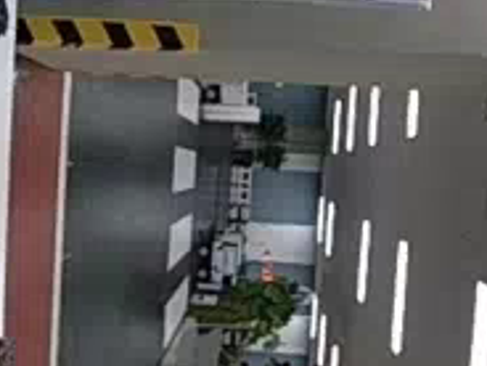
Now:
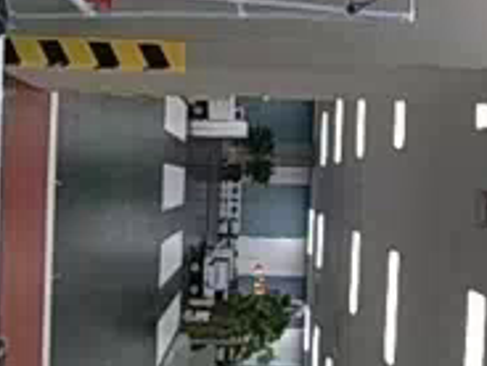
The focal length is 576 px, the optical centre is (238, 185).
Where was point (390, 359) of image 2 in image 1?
[397, 348]
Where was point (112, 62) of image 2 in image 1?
[126, 43]
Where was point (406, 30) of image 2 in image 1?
[422, 17]
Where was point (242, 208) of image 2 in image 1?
[252, 194]
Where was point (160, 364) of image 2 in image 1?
[166, 347]
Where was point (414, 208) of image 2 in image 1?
[425, 198]
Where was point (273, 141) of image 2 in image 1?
[286, 128]
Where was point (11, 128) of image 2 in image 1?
[24, 108]
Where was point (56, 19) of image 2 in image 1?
out of view
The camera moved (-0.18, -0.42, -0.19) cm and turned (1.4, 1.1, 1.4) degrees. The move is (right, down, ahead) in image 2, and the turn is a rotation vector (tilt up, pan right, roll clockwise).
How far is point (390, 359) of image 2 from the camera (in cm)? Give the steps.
Same point in image 1: (397, 348)
Lens distortion: small
Without the rotation = (397, 348) rotated by (-1.4, -1.1, -1.4) degrees = (390, 359)
Shift in x = 390 - 390 = 0 px, too small to triangulate
Estimated depth ≈ 636.4 cm
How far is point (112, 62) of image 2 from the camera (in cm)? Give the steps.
Same point in image 1: (126, 43)
Lens distortion: small
Without the rotation = (126, 43) rotated by (-1.4, -1.1, -1.4) degrees = (112, 60)
Shift in y = 60 - 62 = -2 px, too small to triangulate
Estimated depth ≈ 215.8 cm
